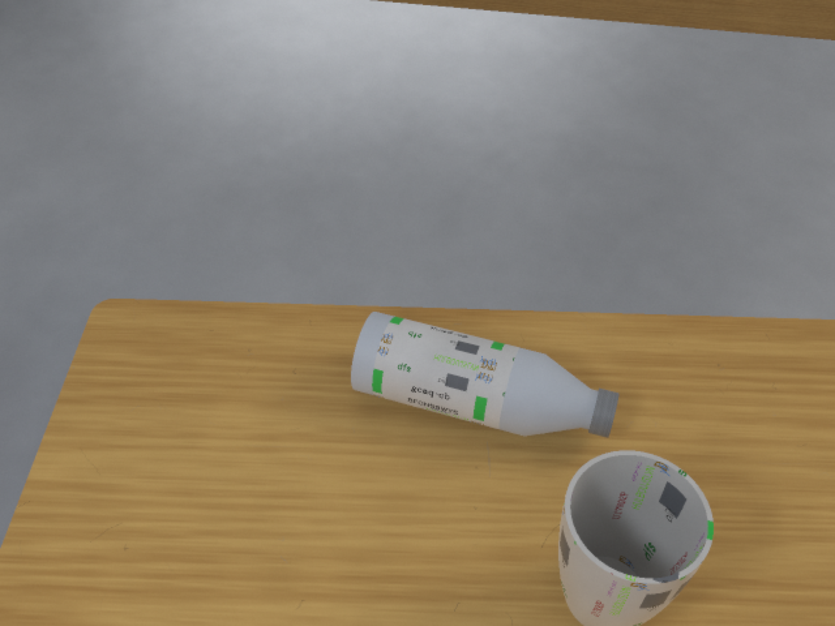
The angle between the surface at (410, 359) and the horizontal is 32°.
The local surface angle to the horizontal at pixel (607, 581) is 89°.
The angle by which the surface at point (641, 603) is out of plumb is 4°.
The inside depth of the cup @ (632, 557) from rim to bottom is 9.6 cm.
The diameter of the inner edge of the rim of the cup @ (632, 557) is 6.8 cm.
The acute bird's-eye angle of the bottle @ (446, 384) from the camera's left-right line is 18°.
